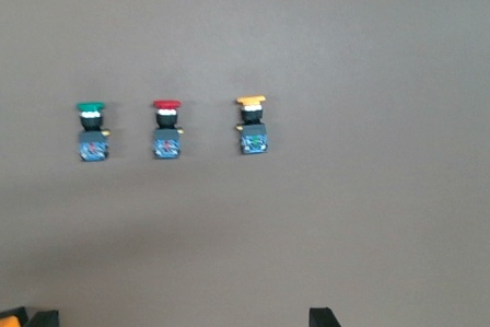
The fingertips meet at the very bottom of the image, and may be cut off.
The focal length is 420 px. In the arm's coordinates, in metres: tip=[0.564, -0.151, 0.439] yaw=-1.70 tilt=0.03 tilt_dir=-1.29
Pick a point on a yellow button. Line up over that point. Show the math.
Yellow button: pixel (252, 123)
Where the gripper would land: (192, 172)
Error right in the picture ~ 0.083 m
Error up in the picture ~ 0.069 m
Picture right, in the arm's axes = (cos(yaw), sin(yaw)) = (cos(-1.70), sin(-1.70)) = (-0.129, -0.992)
Picture up, in the arm's axes = (-sin(yaw), cos(yaw)) = (0.992, -0.129)
Move = error right * picture right + error up * picture up = 0.083 * (-0.129, -0.992) + 0.069 * (0.992, -0.129) = (0.058, -0.091) m
New position = tip + move = (0.564, -0.151) + (0.058, -0.091) = (0.622, -0.242) m
Distance to move = sqrt(0.058**2 + (-0.091)**2) = 0.108 m
Lined up already (within 0.02 m)? 0.108 >= 0.02, so no
